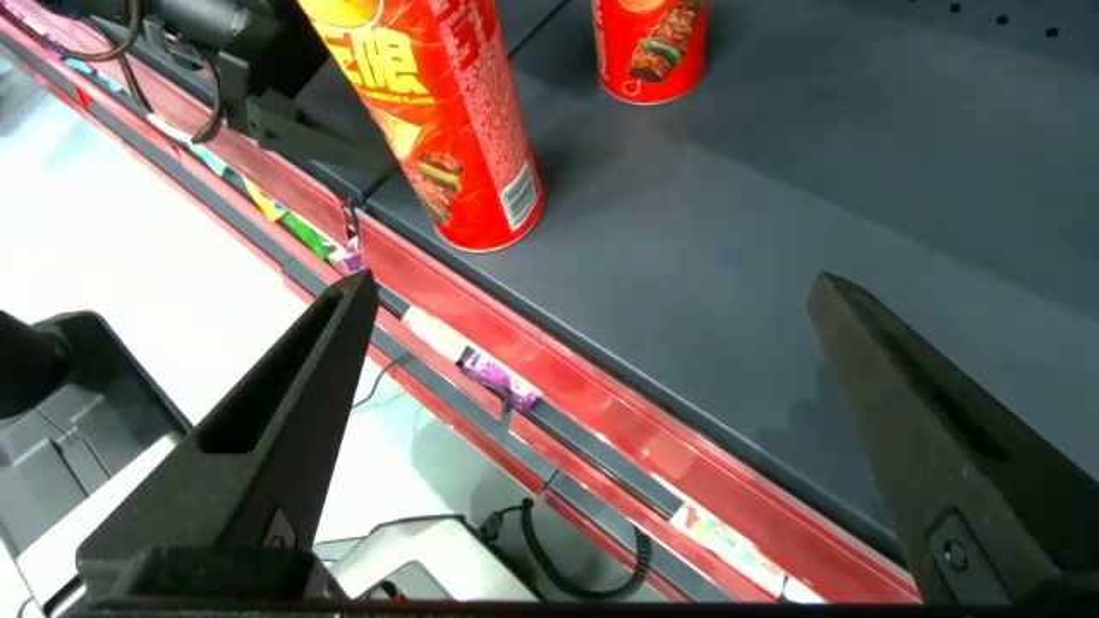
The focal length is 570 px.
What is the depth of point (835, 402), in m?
0.250
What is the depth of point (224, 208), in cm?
150.7
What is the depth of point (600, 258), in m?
0.305
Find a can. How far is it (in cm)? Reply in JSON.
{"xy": [418, 50], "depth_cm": 19.9}
